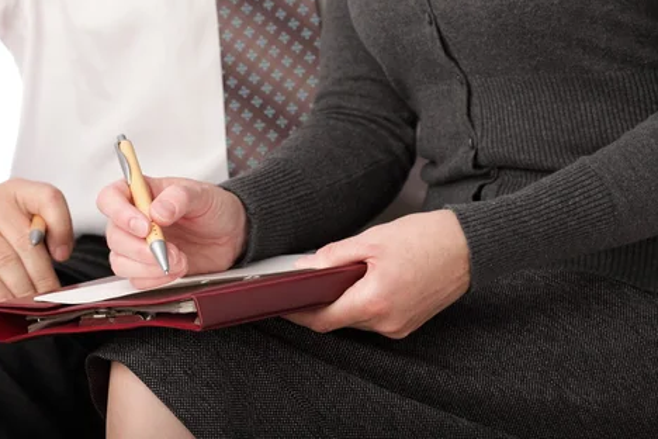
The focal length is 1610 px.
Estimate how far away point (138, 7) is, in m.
1.832
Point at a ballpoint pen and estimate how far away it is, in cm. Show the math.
Pixel: (141, 199)
Opposite edges: (120, 134), (168, 272)
Apparent size = sqrt((168 - 120)^2 + (272 - 134)^2) = 146 px
True size: about 12.6 cm
Depth = focal length * true size / apparent size = 1610 * 12.6 / 146 = 138.9 cm
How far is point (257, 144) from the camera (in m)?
1.807
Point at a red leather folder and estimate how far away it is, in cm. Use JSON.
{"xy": [179, 306], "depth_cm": 121.0}
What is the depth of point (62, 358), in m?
1.526
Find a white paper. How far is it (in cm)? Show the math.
Pixel: (127, 287)
Opposite edges: (34, 298), (307, 253)
Apparent size = sqrt((307 - 34)^2 + (298 - 253)^2) = 277 px
True size: about 22.7 cm
Depth = focal length * true size / apparent size = 1610 * 22.7 / 277 = 131.9 cm
